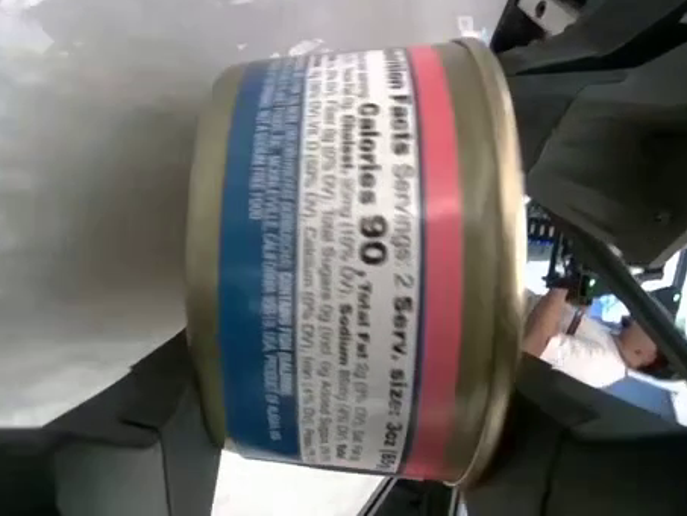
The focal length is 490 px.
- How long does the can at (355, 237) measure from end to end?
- 6.3 centimetres
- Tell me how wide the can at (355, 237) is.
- 4.3 centimetres
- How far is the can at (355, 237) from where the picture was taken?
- 6.2 centimetres
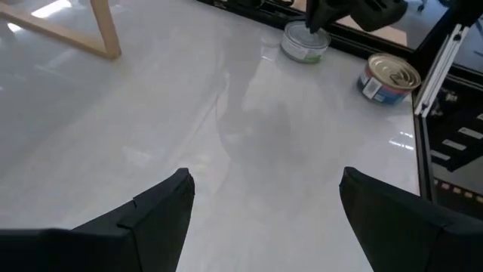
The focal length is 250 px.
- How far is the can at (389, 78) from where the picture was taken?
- 37.5 centimetres
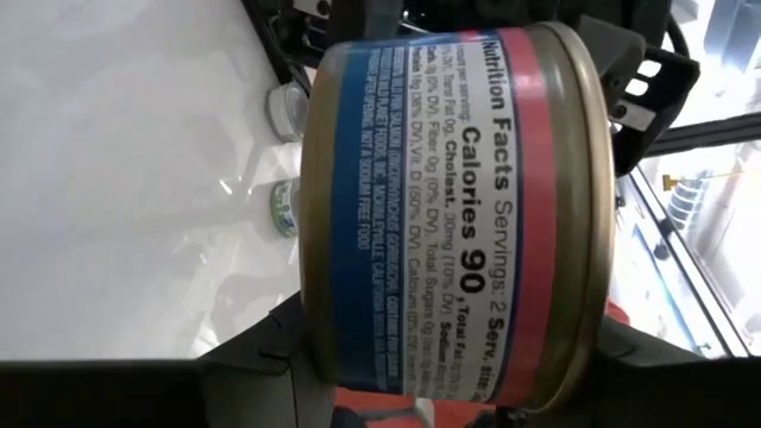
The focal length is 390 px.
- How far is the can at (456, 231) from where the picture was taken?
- 5.7 centimetres
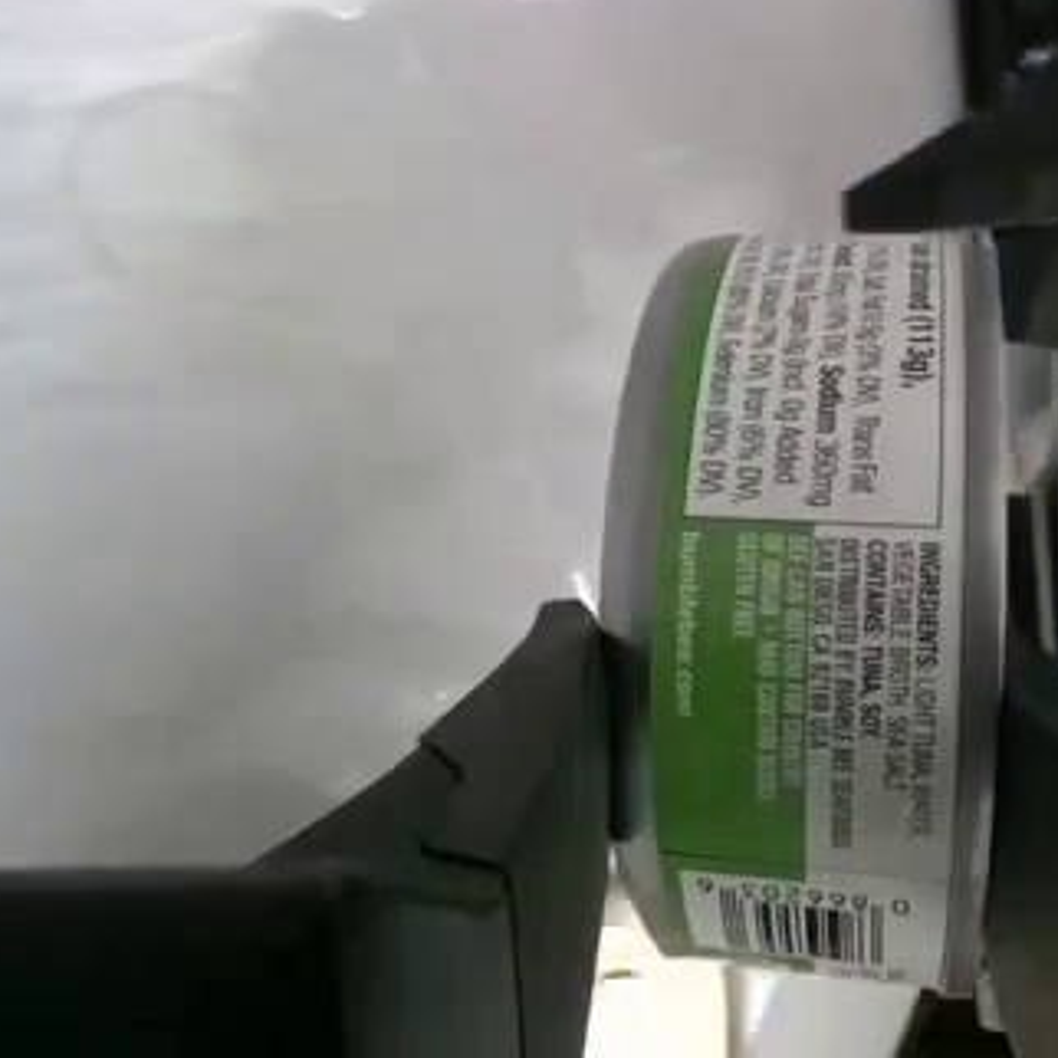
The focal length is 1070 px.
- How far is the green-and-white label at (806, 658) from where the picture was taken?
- 8.6 centimetres
